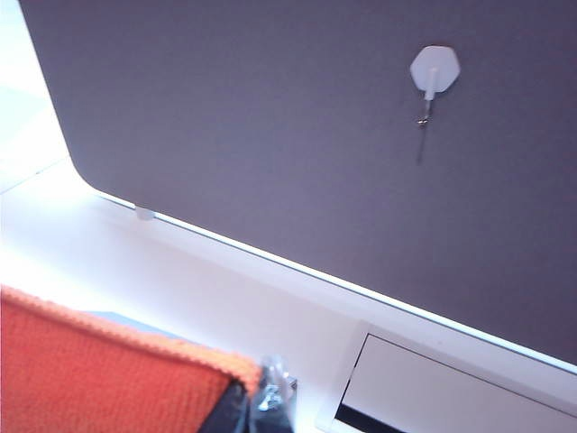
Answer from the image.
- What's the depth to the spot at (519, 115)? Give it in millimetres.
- The camera is 268mm from the spot at (519, 115).
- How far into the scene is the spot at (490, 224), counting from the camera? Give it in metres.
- Approximately 0.322m.
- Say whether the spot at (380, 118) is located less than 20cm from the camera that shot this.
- no
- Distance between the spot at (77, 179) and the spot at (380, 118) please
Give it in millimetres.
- Estimated: 470mm.
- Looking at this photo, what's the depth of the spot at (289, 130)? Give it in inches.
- Estimated at 13.9in.
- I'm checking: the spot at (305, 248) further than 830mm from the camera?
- no
